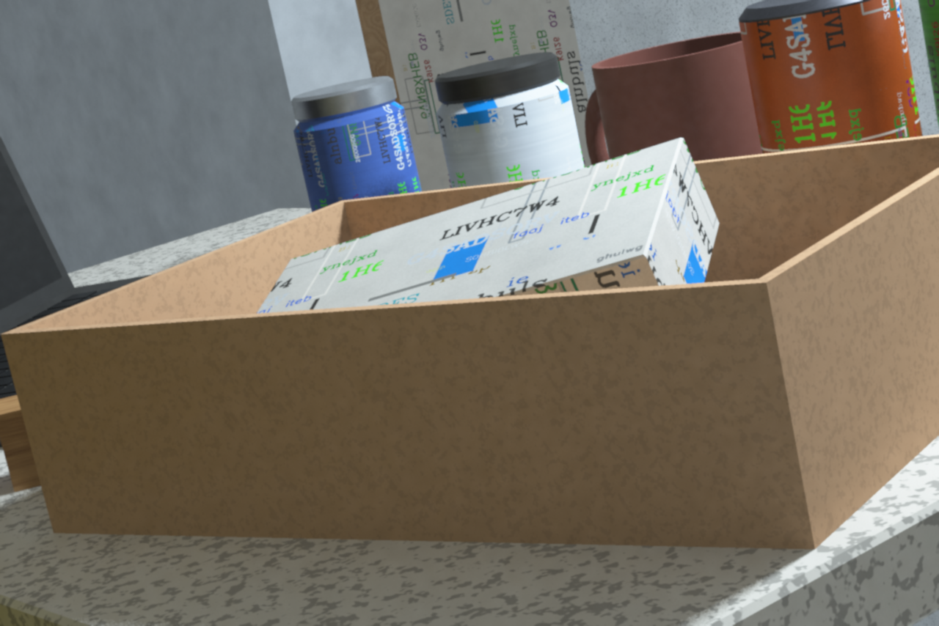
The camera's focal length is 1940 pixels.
Along the camera's viewing axis, the point at <921, 524> is 53.5cm out.
Along the camera's viewing axis, the jar located at <353, 142> is 115.4cm out.
Along the camera's viewing axis, the point at <923, 128> is 138.3cm out.
Along the camera's viewing axis, the point at <650, 571> is 53.4cm out.
